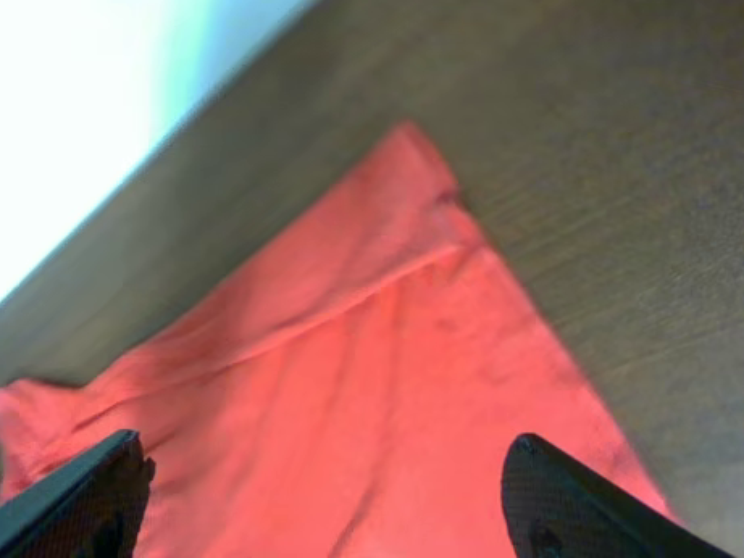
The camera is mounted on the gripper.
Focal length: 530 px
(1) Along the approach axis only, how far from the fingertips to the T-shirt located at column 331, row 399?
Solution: Approx. 247 mm.
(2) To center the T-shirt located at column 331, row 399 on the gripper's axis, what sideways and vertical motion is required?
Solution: Right: 4 mm, then down: 185 mm.
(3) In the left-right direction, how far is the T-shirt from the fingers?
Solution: Right: 4 mm.
